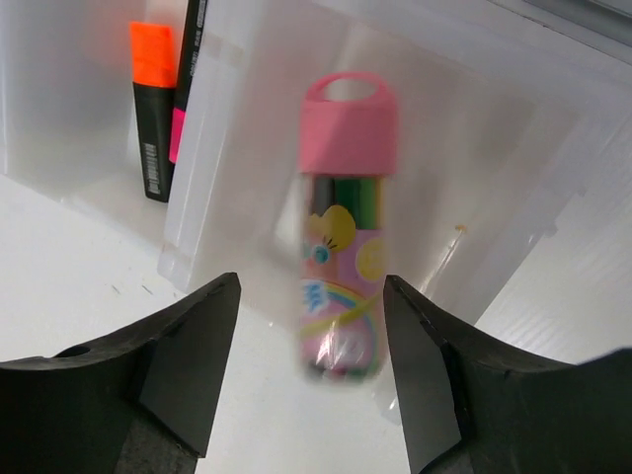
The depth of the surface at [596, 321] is 19.0 cm.
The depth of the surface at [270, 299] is 26.3 cm.
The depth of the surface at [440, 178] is 19.6 cm.
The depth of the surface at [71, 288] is 34.7 cm.
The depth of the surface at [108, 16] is 21.2 cm.
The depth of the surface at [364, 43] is 18.8 cm.
